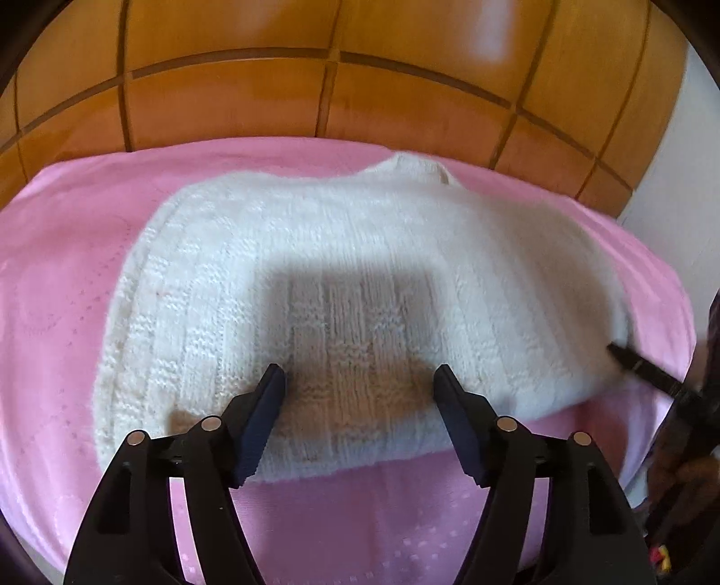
point column 399, row 204 distance from viewpoint: 189 millimeters.
viewer distance to point column 327, row 240: 157 millimeters.
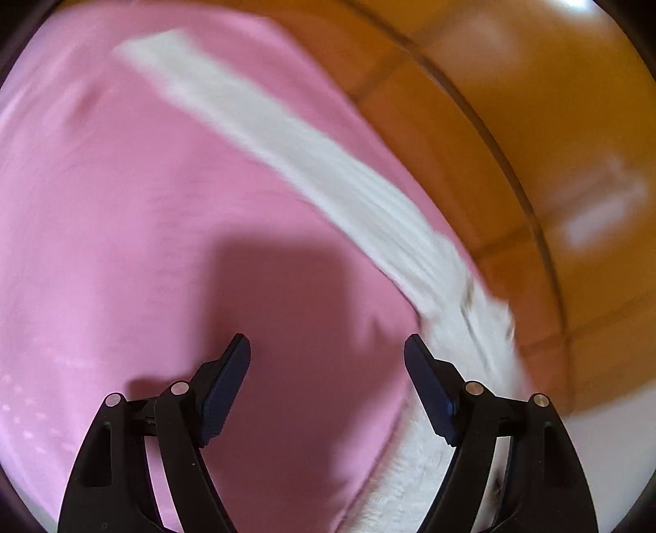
point column 398, row 218 distance from viewpoint: 245 millimeters.
viewer distance to point column 187, row 288: 108 millimeters.
